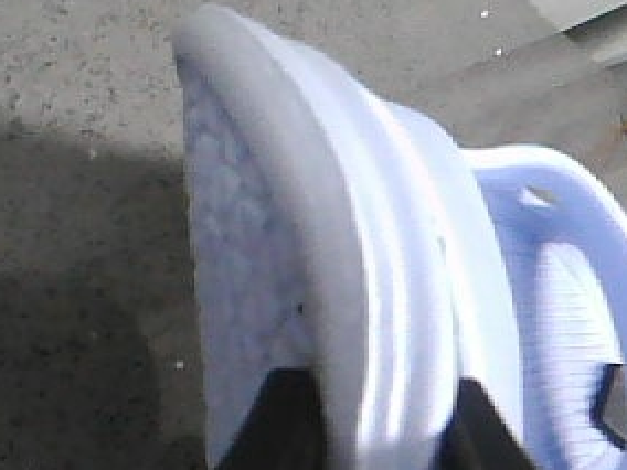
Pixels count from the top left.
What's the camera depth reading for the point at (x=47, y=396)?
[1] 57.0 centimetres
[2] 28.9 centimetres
2

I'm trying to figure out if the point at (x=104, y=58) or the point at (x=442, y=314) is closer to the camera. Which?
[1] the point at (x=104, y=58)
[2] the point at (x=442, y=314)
2

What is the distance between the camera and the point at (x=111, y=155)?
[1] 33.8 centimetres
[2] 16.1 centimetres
1

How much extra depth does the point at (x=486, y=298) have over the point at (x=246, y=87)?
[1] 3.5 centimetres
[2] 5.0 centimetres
2

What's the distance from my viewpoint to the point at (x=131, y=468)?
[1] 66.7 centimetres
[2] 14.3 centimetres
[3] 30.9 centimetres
3

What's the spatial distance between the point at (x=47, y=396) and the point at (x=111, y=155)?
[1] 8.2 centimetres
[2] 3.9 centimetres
1

